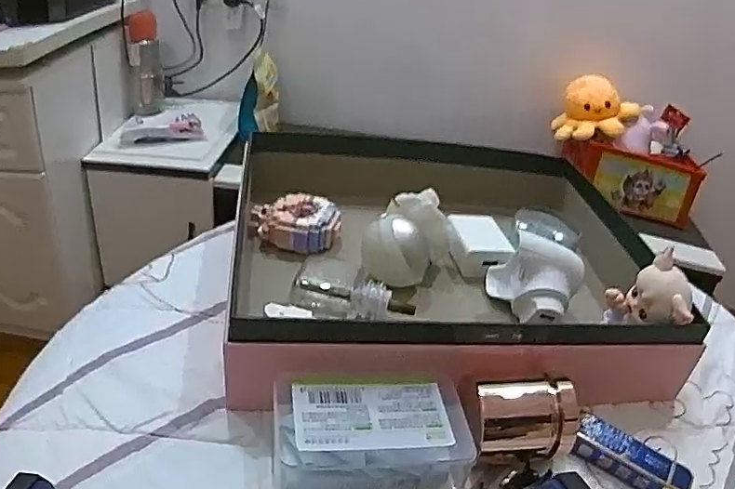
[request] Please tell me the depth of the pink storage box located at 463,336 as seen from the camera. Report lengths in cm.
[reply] ~27 cm
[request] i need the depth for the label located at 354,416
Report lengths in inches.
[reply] ~10 in
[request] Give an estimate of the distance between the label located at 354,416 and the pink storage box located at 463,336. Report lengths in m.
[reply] ~0.07 m
